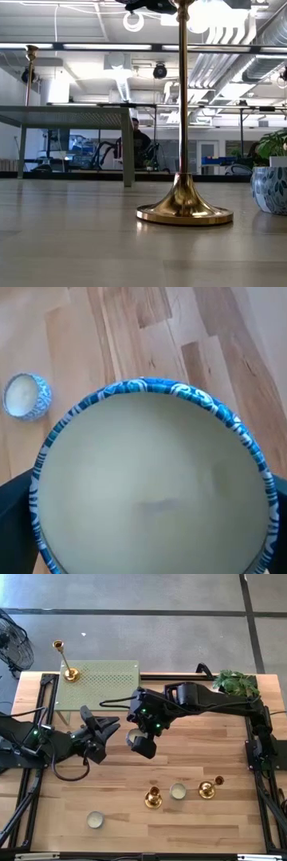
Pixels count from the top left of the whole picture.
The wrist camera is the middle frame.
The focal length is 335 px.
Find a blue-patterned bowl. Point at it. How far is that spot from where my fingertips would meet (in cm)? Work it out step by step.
Where the fingertips would meet: at (152, 479), depth: about 10.9 cm
Blue-patterned bowl: at (154, 491), depth: about 9.0 cm
Ahead = object depth - fingertip depth = 9.0 - 10.9 = -1.9 cm
Right of the fingertips: about -0.1 cm
Down from the fingertips: about 0.0 cm
Total distance = sqrt(ahead^2 + right^2 + down^2) = sqrt((-1.9)^2 + (-0.1)^2 + 0.0^2) = 1.9 cm
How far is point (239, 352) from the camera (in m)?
0.379
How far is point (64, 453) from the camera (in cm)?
8.7
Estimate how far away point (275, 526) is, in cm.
8.0
